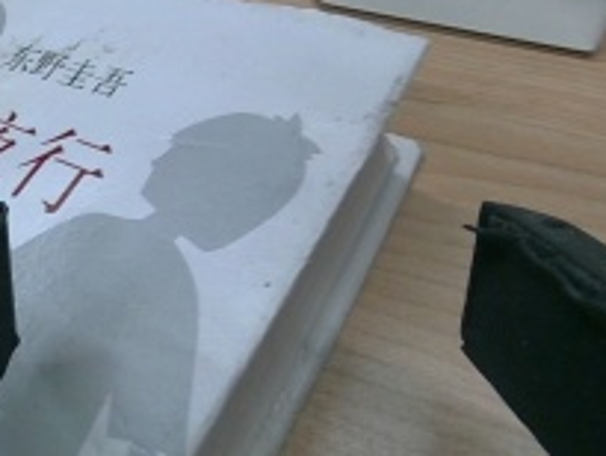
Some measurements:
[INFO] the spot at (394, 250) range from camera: 16cm.
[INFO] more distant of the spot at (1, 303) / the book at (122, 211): The book at (122, 211).
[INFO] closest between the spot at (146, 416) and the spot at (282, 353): The spot at (146, 416).
